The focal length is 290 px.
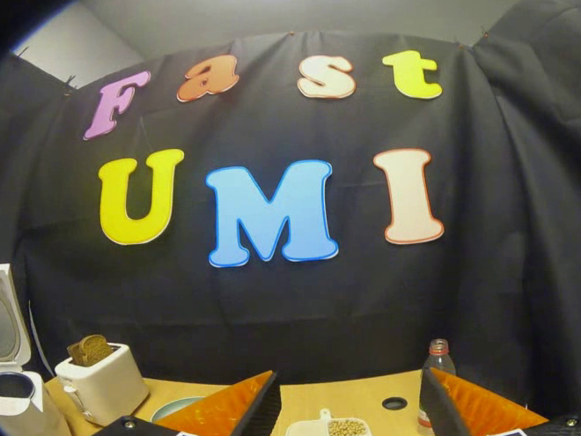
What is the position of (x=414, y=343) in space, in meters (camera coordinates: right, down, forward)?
(0.322, 0.378, 0.633)

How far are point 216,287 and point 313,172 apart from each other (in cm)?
43.8

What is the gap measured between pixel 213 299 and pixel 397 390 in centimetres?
53.1

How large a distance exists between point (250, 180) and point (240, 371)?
59.6 cm

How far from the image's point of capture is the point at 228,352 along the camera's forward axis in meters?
0.680

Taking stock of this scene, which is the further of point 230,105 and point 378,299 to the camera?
point 230,105

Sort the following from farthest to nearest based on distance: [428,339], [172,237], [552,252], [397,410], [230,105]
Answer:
[230,105] → [172,237] → [428,339] → [552,252] → [397,410]

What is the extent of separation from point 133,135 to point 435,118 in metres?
1.015

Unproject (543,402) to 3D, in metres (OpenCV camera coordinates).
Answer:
(0.614, 0.514, 0.333)

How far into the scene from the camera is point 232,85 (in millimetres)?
874

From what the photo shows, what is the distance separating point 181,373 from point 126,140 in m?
0.868

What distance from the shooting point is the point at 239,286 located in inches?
28.14

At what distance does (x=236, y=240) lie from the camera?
0.741 metres

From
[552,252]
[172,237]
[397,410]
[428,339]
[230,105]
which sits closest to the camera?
[397,410]

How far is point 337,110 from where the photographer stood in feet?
2.689

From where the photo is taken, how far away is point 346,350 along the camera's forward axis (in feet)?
2.133

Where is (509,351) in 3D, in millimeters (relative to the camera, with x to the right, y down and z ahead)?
(560, 385, 492)

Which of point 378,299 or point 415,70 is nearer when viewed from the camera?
point 378,299

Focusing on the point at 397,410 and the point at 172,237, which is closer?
the point at 397,410

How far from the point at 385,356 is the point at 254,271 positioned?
0.433m

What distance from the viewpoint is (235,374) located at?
66.4 cm

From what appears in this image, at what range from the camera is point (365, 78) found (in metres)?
0.853

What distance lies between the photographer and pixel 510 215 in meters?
0.605
